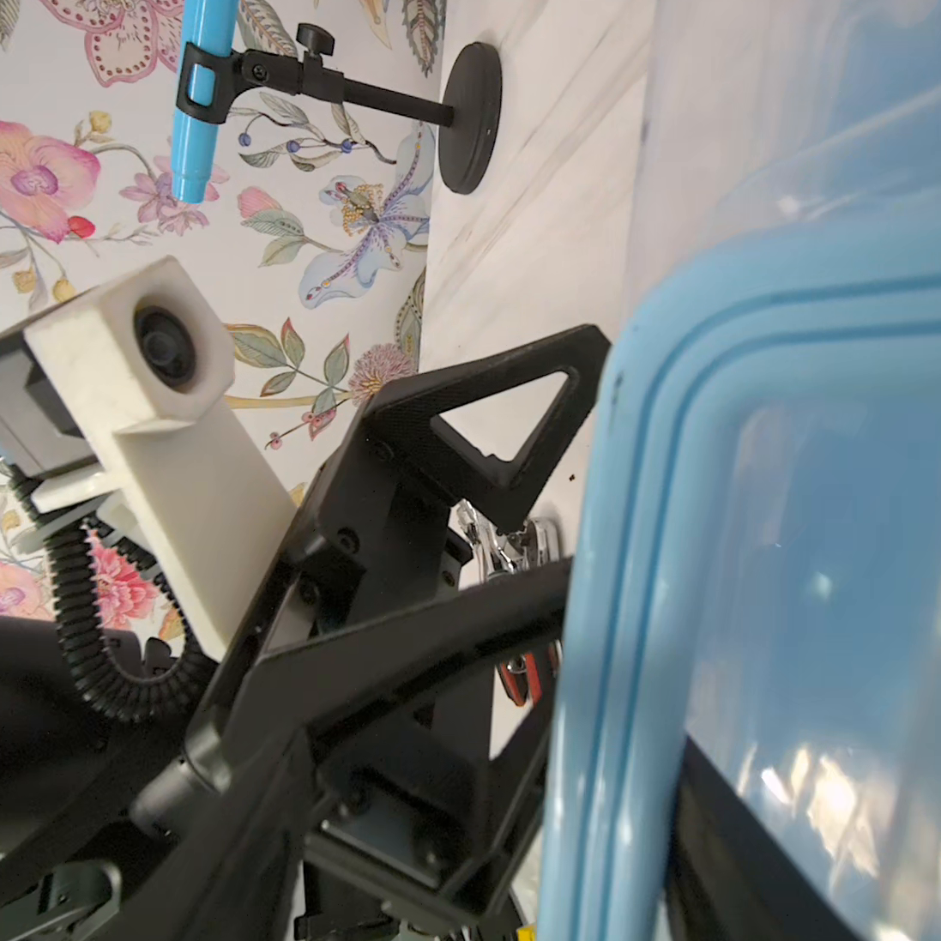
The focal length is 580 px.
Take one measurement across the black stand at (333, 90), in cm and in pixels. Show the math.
True span ~ 23.5 cm
Endpoints: (183, 60), (497, 123)
Span in the image = sqrt((497 - 183)**2 + (123 - 60)**2) = 320 px
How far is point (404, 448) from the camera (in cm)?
19.7
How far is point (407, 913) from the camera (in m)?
0.116
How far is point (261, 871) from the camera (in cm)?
7.5
